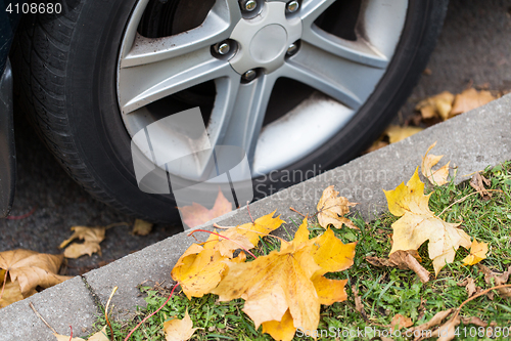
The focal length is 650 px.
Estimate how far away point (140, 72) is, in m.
0.87
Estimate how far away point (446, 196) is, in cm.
86.9
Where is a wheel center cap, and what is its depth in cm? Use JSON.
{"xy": [269, 43], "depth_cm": 92.2}
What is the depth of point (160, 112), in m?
0.97
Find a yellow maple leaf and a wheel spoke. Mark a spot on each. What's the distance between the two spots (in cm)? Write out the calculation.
Yellow maple leaf: pixel (289, 283), depth ~ 72.9 cm
Wheel spoke: pixel (168, 78), depth ~ 89.6 cm
Gap in the image plane ~ 29.8 cm
Depth gap = 89.6 - 72.9 = 16.7 cm
Total distance = sqrt(gap in the image plane**2 + depth gap**2) = sqrt(29.8**2 + 16.7**2) = 34.2 cm
